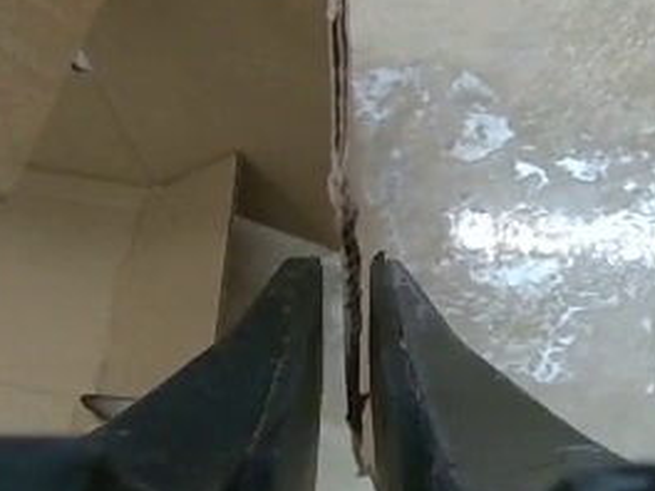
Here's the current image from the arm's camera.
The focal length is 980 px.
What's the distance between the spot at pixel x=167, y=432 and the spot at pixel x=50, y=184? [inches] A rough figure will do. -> About 8 in.
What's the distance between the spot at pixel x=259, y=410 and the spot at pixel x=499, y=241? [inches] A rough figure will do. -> About 7 in.
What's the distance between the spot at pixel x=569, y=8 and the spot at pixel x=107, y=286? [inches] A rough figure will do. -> About 6 in.
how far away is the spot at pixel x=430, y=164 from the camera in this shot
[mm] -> I'd say 261 mm.
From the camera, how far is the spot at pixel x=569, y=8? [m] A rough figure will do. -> Estimated at 0.26 m.
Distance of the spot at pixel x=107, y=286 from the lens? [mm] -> 265 mm from the camera.
